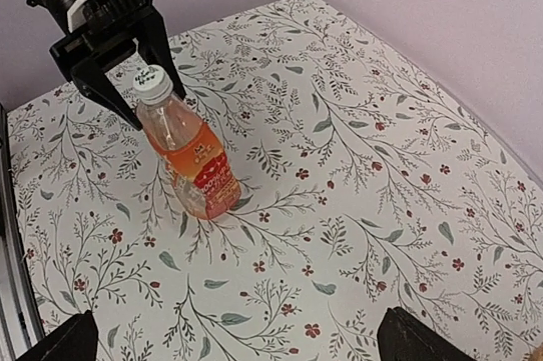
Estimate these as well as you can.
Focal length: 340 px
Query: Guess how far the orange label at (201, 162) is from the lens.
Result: About 0.304 m.
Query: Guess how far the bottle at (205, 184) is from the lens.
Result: About 0.326 m.
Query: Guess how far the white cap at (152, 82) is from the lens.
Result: About 0.263 m.
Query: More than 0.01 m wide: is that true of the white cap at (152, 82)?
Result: Yes.
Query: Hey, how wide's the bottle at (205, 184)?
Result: About 0.051 m.
